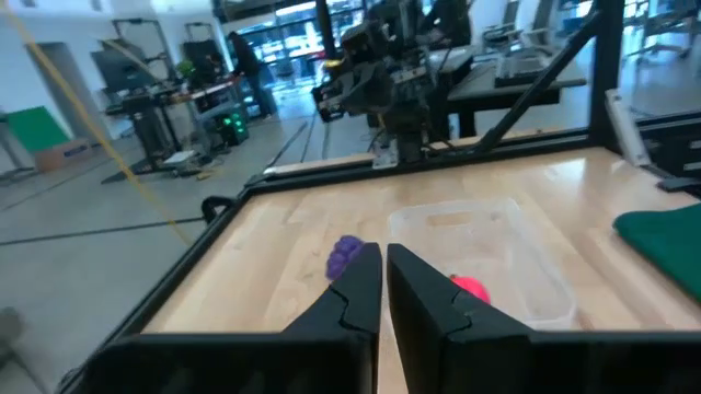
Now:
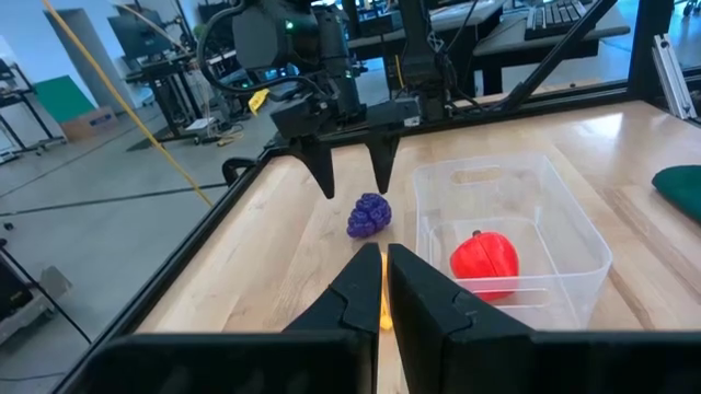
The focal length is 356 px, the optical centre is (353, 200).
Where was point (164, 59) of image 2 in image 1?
[146, 93]
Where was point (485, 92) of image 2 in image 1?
[460, 135]
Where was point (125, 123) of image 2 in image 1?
[101, 154]
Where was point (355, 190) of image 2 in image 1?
[334, 232]
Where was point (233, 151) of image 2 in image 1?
[213, 186]
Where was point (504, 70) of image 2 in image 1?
[476, 114]
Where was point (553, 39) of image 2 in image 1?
[520, 88]
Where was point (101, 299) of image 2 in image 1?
[62, 341]
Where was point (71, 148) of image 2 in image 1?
[42, 179]
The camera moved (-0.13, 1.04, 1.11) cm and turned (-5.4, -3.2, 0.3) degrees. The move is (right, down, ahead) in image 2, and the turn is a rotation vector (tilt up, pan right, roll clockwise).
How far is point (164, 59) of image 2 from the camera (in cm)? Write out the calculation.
In image 1: (146, 93)
Lens distortion: small
Without the rotation = (146, 93) rotated by (5.4, 3.2, -0.3) degrees = (165, 60)
Shift in x = 165 - 164 = 1 px, too small to triangulate
Depth by eye ~ 399.9 cm
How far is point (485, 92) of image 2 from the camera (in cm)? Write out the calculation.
In image 1: (460, 135)
Lens distortion: small
Without the rotation = (460, 135) rotated by (5.4, 3.2, -0.3) degrees = (484, 97)
Shift in y = 97 - 92 = 5 px, too small to triangulate
Depth by eye ~ 103.4 cm
